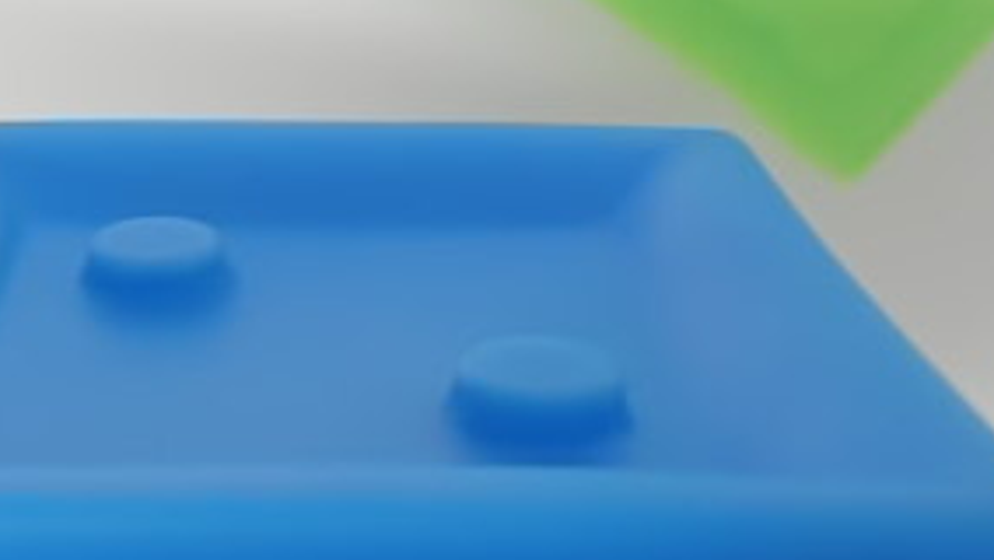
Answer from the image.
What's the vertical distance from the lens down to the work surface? About 218 mm.
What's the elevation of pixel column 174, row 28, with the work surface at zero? About 0 mm.
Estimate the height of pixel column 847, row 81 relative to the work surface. About 52 mm.
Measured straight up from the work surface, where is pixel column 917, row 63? About 52 mm.
